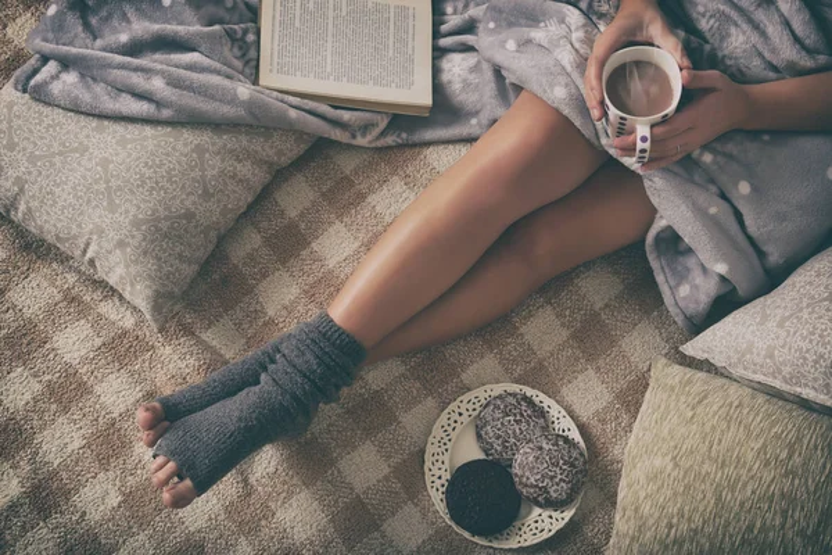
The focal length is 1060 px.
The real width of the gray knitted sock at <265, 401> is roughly 7.8cm.
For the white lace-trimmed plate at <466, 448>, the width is 17.7cm.
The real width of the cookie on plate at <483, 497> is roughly 7.8cm.
